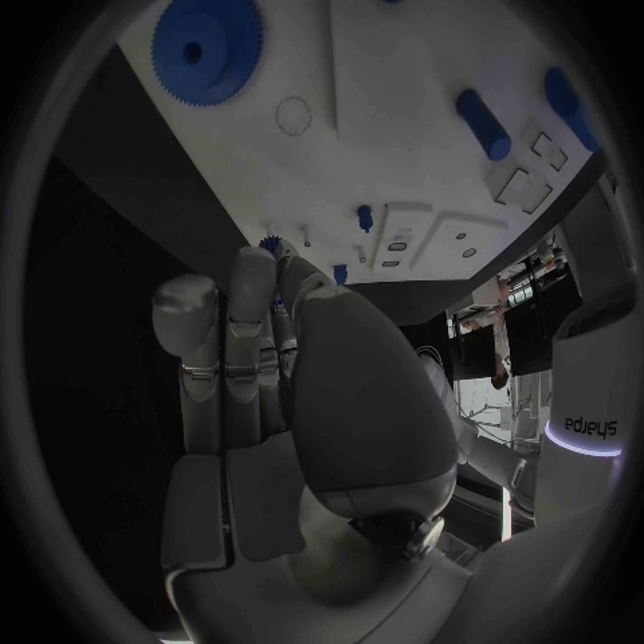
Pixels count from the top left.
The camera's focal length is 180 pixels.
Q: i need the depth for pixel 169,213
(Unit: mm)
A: 141 mm.
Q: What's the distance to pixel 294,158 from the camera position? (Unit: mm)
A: 115 mm.
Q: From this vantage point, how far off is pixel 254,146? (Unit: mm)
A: 102 mm.
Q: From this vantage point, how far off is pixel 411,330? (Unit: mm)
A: 1483 mm.
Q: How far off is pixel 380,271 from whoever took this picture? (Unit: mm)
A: 264 mm.
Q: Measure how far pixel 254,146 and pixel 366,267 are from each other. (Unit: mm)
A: 211 mm.
